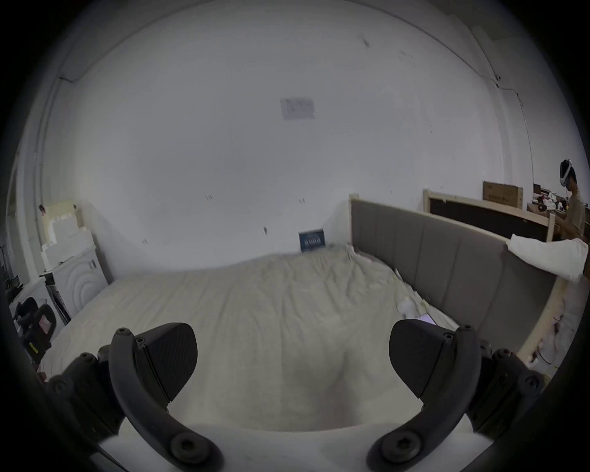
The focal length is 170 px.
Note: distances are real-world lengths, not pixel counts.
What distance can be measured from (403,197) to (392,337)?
149.7 centimetres

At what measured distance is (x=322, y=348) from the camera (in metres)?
0.435

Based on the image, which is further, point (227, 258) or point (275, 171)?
point (227, 258)

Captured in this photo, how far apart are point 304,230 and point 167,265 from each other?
3.555 ft

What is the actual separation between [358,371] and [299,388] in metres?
0.154

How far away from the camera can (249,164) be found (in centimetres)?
101.9

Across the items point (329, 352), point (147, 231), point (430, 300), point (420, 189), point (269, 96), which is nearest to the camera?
point (329, 352)

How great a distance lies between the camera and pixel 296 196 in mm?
1126

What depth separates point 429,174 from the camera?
1.236 metres

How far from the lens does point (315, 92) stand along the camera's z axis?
934 millimetres

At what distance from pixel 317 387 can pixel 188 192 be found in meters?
1.216

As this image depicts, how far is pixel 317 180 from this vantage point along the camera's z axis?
111.9cm

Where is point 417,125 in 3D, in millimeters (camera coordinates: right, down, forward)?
(1076, -985, 1086)

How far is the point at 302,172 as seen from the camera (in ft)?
3.573

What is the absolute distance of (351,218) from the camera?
1127 mm

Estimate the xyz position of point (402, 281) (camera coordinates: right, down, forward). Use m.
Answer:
(0.424, 0.179, 0.597)

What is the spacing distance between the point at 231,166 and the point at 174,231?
611 millimetres

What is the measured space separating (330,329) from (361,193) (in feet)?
3.265

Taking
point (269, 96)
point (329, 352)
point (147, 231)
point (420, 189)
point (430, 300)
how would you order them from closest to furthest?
point (329, 352) → point (430, 300) → point (269, 96) → point (147, 231) → point (420, 189)

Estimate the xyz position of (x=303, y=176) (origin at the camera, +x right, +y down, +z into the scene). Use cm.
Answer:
(5.0, -39.0, 109.7)

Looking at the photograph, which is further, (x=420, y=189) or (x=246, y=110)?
(x=420, y=189)

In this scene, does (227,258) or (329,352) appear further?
(227,258)

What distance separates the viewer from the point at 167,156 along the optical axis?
0.892 metres
